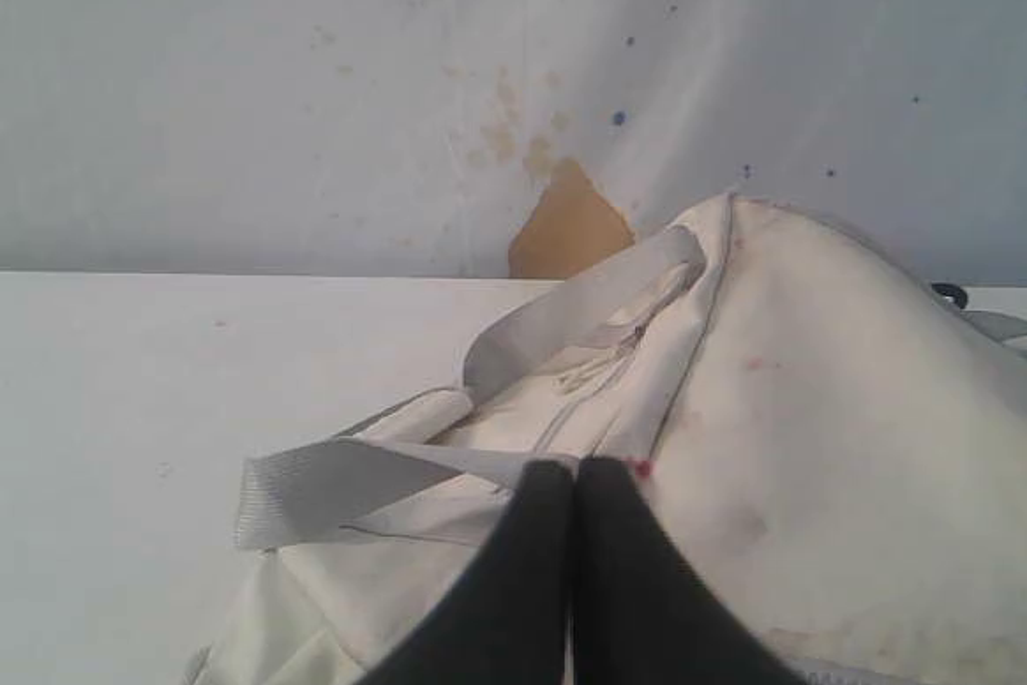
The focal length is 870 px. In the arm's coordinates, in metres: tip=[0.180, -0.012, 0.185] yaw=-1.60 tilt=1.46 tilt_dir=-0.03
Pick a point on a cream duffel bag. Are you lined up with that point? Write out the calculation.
Cream duffel bag: pixel (847, 444)
Going straight down, the gripper lands: below the image
Error right in the image ~ 0.120 m
Error up in the image ~ 0.204 m
Image right, in the arm's axes = (cos(yaw), sin(yaw)) = (cos(-1.60), sin(-1.60)) = (-0.029, -1.000)
Image up, in the arm's axes = (-sin(yaw), cos(yaw)) = (1.000, -0.029)
Move = error right * image right + error up * image up = 0.120 * (-0.029, -1.000) + 0.204 * (1.000, -0.029) = (0.201, -0.126) m
Goal = tip + move = (0.180, -0.012) + (0.201, -0.126) = (0.381, -0.138) m
Length of the move = sqrt(0.201**2 + (-0.126)**2) = 0.237 m
Lined up (within 0.02 m)? 0.237 >= 0.02, so no
